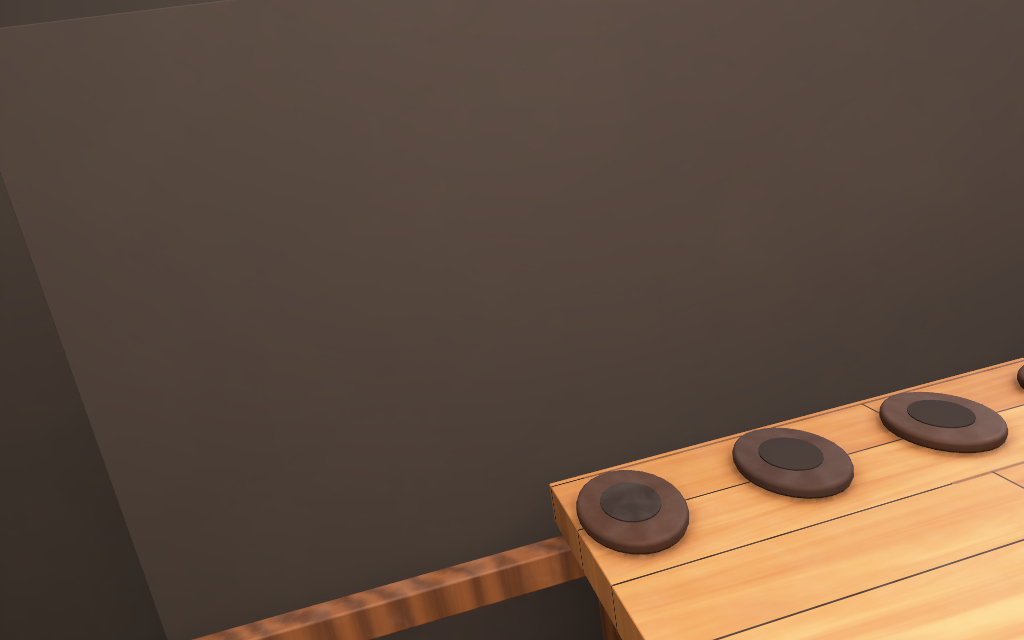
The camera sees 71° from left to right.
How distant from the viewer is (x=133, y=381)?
1014 millimetres

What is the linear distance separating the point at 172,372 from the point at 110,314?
0.373ft

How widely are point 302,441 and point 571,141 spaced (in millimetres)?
615

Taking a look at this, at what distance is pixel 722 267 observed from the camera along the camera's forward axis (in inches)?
46.96

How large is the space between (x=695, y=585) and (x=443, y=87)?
724mm

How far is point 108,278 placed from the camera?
3.189 feet

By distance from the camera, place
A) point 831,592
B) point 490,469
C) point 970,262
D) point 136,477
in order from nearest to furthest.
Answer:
1. point 831,592
2. point 136,477
3. point 490,469
4. point 970,262

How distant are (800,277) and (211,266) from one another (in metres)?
0.950

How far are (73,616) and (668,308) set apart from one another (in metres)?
1.765

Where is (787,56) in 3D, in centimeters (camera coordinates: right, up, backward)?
(43.5, 41.6, -112.5)

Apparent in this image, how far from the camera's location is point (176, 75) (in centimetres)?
93.0

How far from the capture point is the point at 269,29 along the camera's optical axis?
0.942 meters

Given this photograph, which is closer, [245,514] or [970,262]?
[245,514]

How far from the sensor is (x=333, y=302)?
1.053 m

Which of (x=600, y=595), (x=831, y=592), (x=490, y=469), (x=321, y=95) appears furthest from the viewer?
(x=490, y=469)

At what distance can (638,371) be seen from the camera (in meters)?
1.205

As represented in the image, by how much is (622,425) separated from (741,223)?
39.3cm

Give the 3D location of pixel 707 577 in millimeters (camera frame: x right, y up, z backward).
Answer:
(203, -267, -739)

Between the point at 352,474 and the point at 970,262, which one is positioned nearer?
the point at 352,474

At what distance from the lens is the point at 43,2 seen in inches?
59.92

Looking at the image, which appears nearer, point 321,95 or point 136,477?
point 321,95

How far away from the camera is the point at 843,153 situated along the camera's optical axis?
46.97 inches

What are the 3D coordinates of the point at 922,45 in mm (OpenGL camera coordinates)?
(678, 453, -1177)
